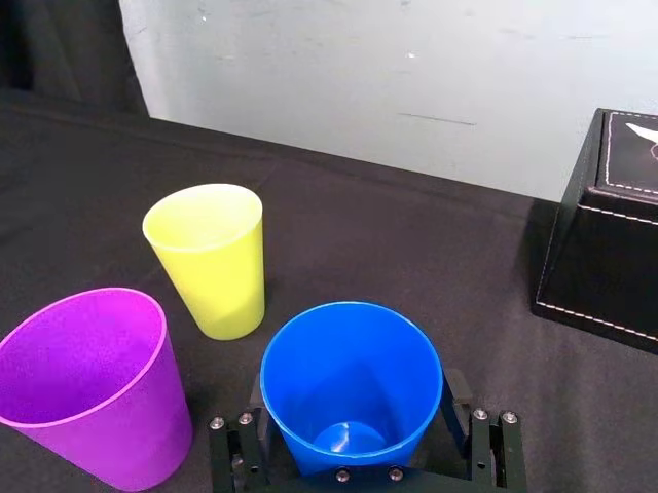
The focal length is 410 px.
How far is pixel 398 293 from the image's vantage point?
0.28 metres

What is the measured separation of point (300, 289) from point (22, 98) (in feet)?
2.08

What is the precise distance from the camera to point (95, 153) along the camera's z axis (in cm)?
46.9

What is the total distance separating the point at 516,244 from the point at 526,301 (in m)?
0.06

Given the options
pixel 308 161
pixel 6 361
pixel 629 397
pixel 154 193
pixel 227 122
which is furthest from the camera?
pixel 227 122

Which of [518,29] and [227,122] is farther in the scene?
[227,122]

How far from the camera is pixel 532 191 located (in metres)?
0.62

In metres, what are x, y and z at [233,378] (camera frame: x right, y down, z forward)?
(-0.057, 0.073, 0.233)

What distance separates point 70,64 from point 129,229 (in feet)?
1.92

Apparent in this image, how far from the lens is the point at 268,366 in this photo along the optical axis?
0.16m

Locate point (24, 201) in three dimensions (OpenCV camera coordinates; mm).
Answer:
(-302, -50, 392)

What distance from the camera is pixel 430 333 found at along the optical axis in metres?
0.26

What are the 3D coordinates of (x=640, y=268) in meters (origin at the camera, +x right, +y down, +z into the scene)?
(0.163, 0.008, 0.213)

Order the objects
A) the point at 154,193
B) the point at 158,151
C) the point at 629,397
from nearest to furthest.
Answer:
the point at 629,397 < the point at 154,193 < the point at 158,151

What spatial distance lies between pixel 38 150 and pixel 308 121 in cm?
42.7

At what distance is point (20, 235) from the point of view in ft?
1.14

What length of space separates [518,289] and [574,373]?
69mm

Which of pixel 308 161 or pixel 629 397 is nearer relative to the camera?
pixel 629 397

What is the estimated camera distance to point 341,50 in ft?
2.11

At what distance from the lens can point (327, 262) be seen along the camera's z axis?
31.0 cm

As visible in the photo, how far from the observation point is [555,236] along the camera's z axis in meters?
0.27

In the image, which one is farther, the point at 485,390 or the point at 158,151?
the point at 158,151

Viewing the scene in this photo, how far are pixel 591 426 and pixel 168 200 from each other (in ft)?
0.85
